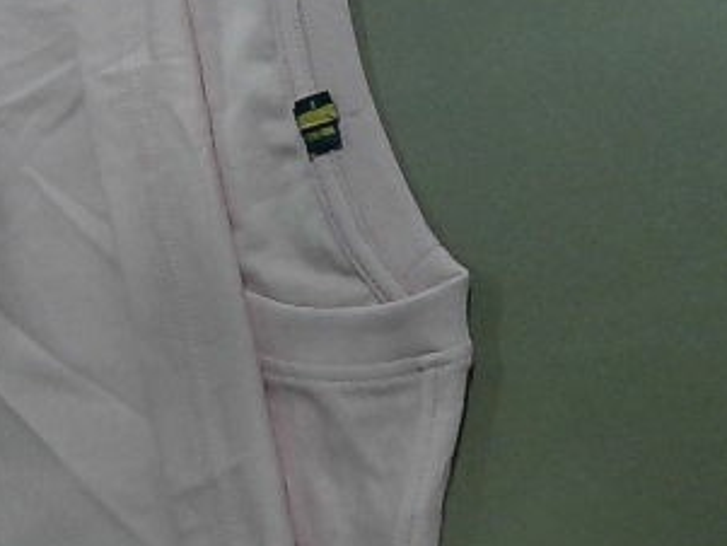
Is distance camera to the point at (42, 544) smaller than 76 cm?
Yes.
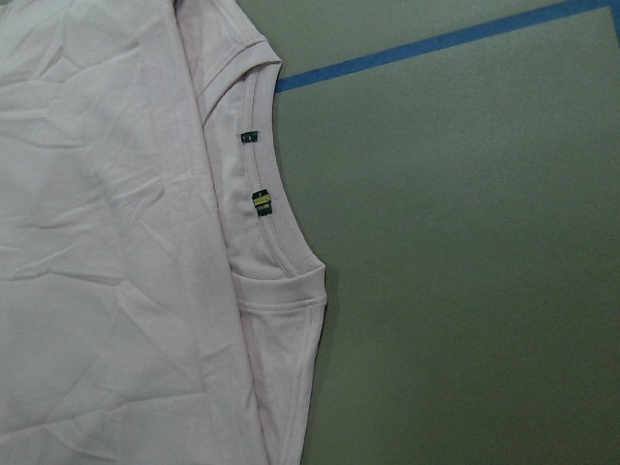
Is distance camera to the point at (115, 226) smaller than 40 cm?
Yes.
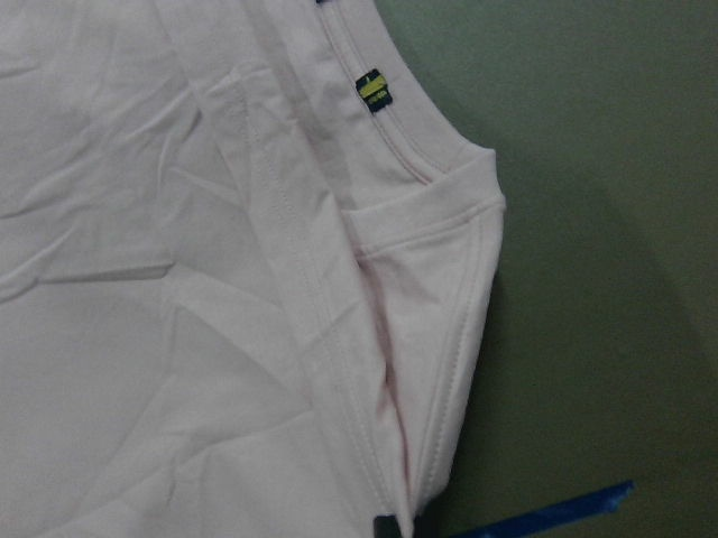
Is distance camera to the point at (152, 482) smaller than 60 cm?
Yes.
